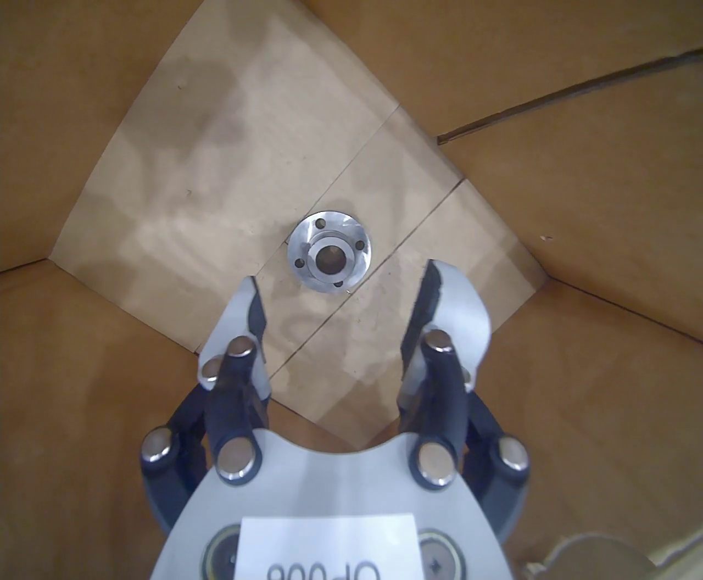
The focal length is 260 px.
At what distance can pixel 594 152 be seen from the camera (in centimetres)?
8.1

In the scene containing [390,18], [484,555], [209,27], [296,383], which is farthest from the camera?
[296,383]

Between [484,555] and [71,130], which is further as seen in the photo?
[71,130]

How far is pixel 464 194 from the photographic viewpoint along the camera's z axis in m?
0.173

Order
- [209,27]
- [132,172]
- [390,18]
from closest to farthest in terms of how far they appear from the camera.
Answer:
[390,18], [209,27], [132,172]

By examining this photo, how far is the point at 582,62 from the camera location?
60 millimetres

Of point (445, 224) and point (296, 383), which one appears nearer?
point (445, 224)

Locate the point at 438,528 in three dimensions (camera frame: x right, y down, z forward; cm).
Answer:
(1.9, 4.9, 4.9)

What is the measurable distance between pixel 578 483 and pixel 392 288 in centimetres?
14.3

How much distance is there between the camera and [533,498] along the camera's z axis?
0.407ft

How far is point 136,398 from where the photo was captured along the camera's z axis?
0.464 feet

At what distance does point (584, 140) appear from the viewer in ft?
0.263

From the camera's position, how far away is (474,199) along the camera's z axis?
175 mm

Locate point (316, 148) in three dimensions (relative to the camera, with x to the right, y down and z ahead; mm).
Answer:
(-16, -79, 156)

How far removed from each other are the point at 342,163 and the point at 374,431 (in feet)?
0.740

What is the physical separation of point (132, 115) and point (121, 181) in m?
0.038

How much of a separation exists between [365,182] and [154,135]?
12.5 centimetres

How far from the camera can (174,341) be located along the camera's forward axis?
0.619 ft

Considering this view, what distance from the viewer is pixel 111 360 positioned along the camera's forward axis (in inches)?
5.77

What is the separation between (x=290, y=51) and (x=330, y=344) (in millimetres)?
187

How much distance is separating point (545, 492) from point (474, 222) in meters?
0.159

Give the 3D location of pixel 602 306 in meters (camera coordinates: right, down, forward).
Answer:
(0.164, 0.016, 0.155)

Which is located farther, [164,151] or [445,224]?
[445,224]
